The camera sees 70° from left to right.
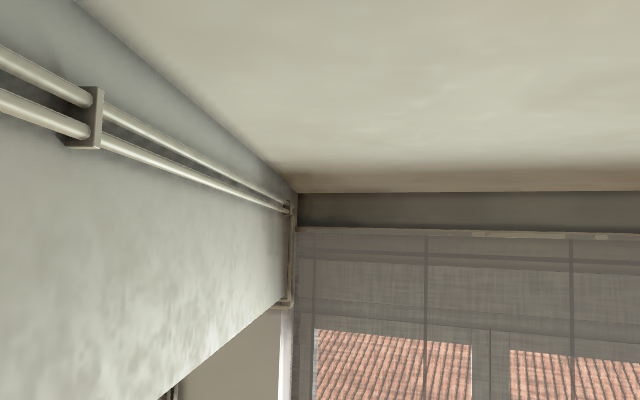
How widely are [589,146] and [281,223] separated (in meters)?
1.10

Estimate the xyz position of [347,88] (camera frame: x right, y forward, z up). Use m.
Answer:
(0.043, 0.718, 0.174)

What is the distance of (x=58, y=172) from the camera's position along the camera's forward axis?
450 mm

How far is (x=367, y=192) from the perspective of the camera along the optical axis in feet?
7.66

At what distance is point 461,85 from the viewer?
688mm

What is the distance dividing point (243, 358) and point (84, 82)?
171.9cm

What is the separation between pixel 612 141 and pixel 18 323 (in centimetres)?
113.6

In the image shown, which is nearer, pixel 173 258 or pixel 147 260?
pixel 147 260

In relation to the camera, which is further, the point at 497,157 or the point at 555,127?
the point at 497,157

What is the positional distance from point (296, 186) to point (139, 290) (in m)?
1.54

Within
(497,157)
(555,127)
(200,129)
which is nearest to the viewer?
(200,129)

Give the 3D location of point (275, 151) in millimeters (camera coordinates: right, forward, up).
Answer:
(-123, 1273, 134)

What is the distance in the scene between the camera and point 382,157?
131.7cm

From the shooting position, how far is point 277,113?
87.6cm

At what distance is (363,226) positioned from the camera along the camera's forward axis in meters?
2.34

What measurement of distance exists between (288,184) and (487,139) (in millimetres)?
1082

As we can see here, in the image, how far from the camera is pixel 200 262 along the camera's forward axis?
2.864ft

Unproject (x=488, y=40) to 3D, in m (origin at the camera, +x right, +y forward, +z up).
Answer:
(0.195, 0.532, 0.184)

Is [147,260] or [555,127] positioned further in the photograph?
[555,127]

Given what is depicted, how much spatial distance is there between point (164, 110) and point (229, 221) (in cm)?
41.8

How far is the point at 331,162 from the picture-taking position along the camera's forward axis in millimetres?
1432

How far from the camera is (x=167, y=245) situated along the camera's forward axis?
71.7 cm

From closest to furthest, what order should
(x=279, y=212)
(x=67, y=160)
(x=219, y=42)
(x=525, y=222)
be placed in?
1. (x=67, y=160)
2. (x=219, y=42)
3. (x=279, y=212)
4. (x=525, y=222)
